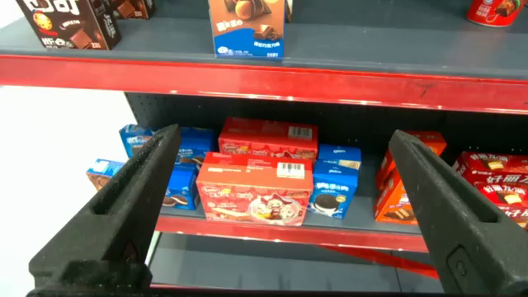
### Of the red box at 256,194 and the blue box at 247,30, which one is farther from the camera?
The red box is farther.

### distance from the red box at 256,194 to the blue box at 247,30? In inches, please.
I'd say 13.0 inches.

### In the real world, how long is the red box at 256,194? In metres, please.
0.225 metres, roughly.

